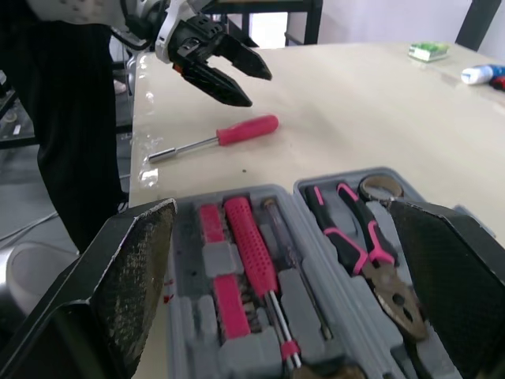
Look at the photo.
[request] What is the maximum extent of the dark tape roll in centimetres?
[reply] 4.6
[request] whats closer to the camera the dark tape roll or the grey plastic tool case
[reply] grey plastic tool case
